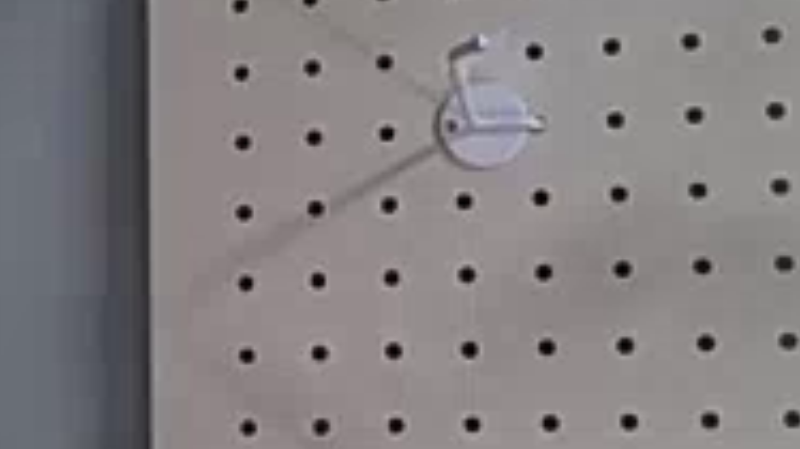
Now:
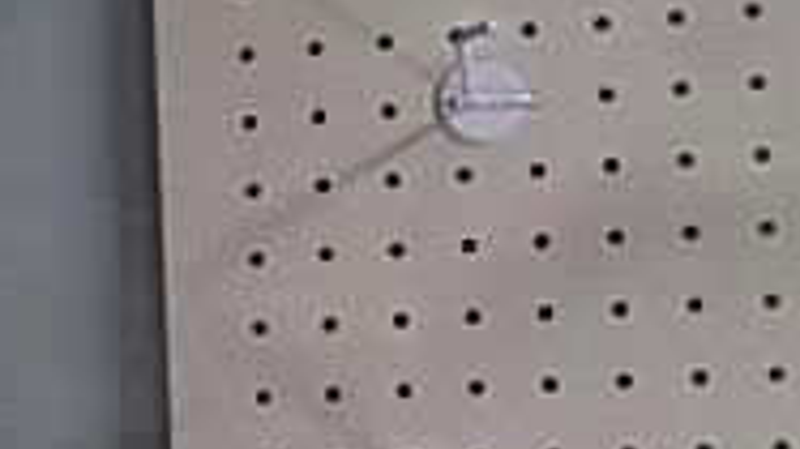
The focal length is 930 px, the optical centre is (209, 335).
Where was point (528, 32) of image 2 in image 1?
[533, 53]
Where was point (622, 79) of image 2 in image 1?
[632, 104]
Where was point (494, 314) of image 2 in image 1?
[492, 347]
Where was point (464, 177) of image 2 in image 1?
[464, 203]
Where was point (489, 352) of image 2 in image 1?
[487, 387]
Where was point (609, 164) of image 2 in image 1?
[617, 193]
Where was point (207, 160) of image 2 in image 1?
[197, 180]
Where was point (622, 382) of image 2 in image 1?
[627, 423]
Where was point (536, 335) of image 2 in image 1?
[537, 370]
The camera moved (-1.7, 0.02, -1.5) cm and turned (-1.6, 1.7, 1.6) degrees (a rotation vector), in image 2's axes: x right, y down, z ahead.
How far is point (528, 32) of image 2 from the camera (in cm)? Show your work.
Match in image 1: (533, 53)
Lens distortion: small
Corrected for the turn = (533, 53) rotated by (1.6, -1.7, -1.6) degrees = (497, 19)
Disparity in x = 497 - 528 = -31 px
Pixels from centre = 497 - 209 = 288 px
Depth = (focal length * move right - pixels from centre * move ahead) / disparity = (930 * (-1.7) - 288 * (-1.5)) / (-31) = (-1581 - (-432)) / (-31) = -1149 / (-31) = 37.1 cm
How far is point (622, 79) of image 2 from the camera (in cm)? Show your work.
Match in image 1: (632, 104)
Lens distortion: small
Corrected for the turn = (632, 104) rotated by (1.6, -1.7, -1.6) degrees = (595, 68)
Disparity in x = 595 - 622 = -27 px
Pixels from centre = 595 - 209 = 386 px
Depth = (focal length * move right - pixels from centre * move ahead) / disparity = (930 * (-1.7) - 386 * (-1.5)) / (-27) = (-1581 - (-579)) / (-27) = -1002 / (-27) = 37.1 cm
